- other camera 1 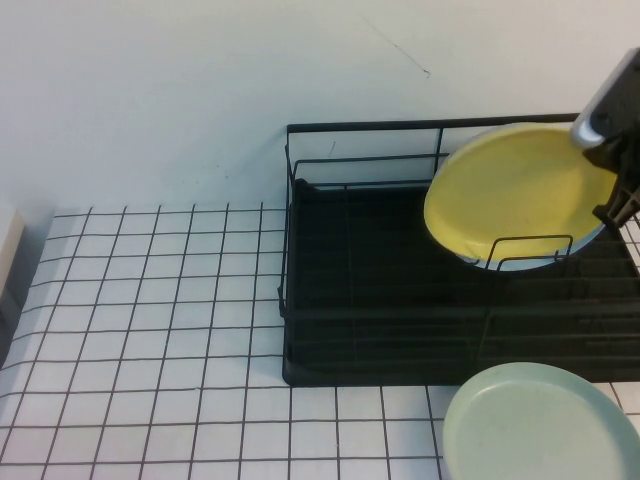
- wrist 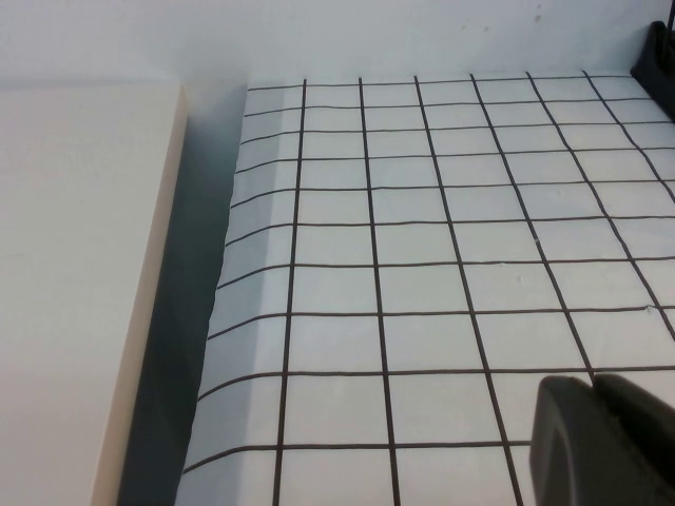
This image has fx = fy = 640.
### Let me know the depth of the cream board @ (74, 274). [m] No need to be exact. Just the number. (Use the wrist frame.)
0.39

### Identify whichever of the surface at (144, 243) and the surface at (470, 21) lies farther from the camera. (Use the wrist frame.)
surface at (470, 21)

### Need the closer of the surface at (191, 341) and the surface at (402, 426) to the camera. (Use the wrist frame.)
surface at (402, 426)

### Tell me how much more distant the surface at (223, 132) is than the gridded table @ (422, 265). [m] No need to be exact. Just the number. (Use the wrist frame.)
0.21

